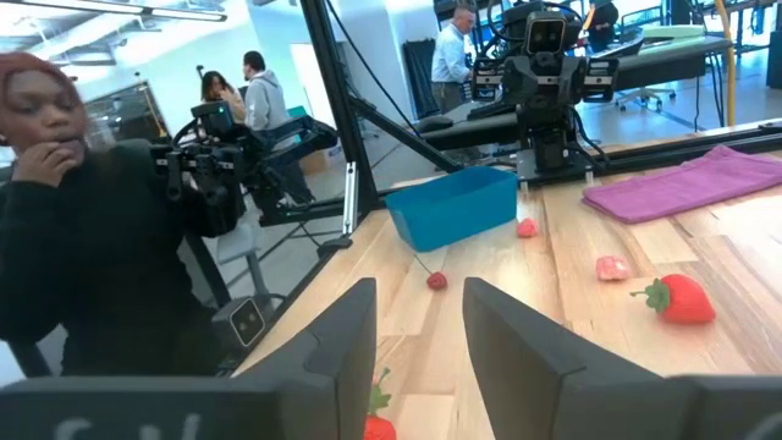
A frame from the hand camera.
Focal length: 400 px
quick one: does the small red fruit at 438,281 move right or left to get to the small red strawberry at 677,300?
right
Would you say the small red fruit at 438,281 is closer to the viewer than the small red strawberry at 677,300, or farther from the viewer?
farther
